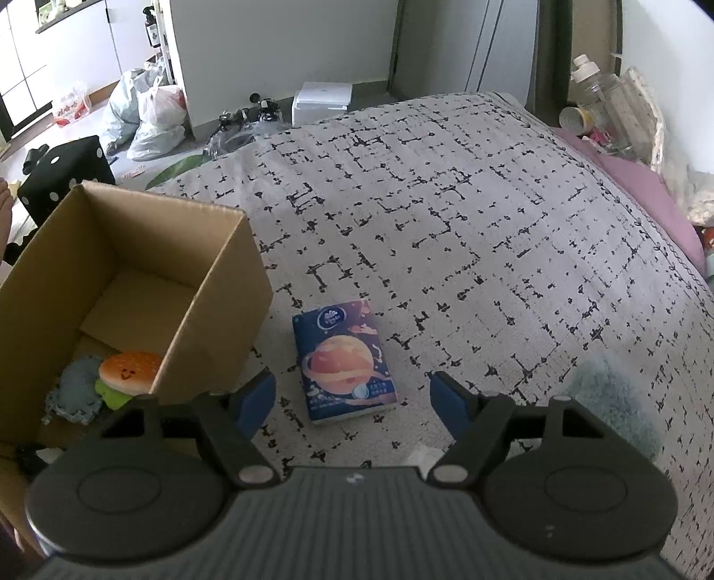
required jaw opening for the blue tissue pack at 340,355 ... 1.9in
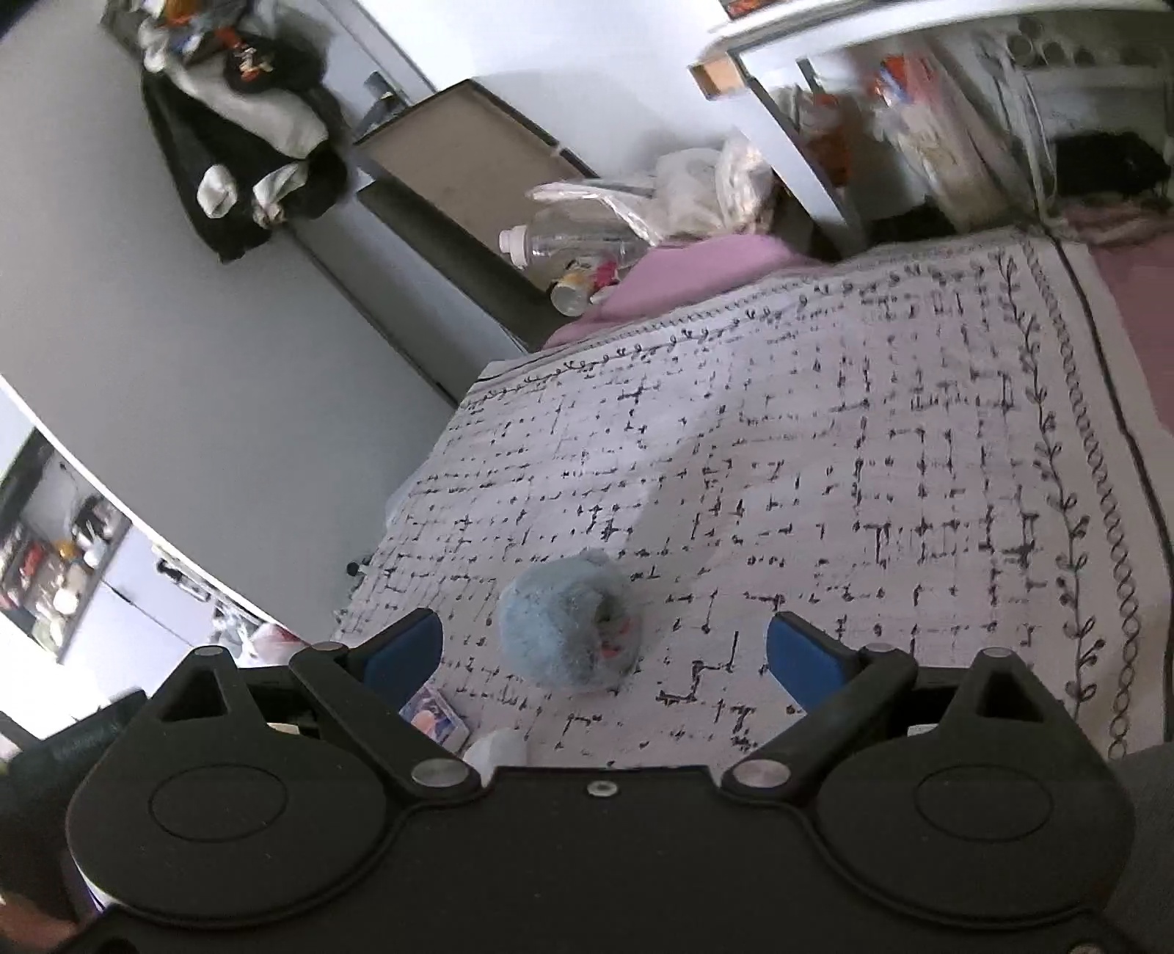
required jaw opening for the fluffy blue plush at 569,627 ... 3.1in
